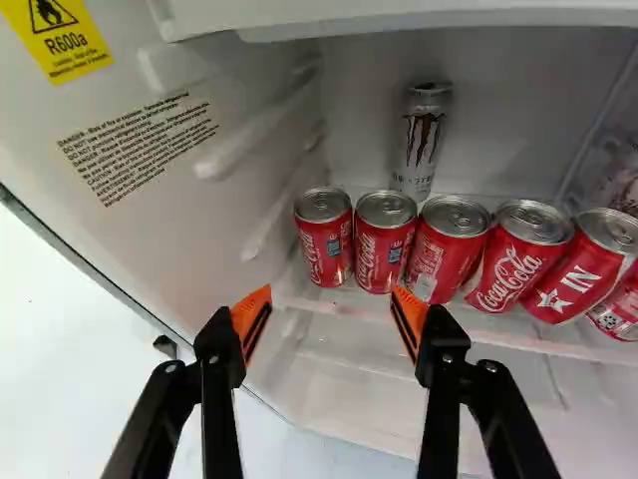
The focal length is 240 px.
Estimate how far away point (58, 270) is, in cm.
88.1
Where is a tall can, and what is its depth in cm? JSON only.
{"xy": [324, 209], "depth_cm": 22.1}
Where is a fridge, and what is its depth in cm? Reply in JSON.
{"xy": [158, 159], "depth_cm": 12.8}
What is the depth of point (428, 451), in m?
0.082
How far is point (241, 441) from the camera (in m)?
0.493
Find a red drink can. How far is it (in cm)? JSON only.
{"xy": [599, 256], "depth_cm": 17.0}
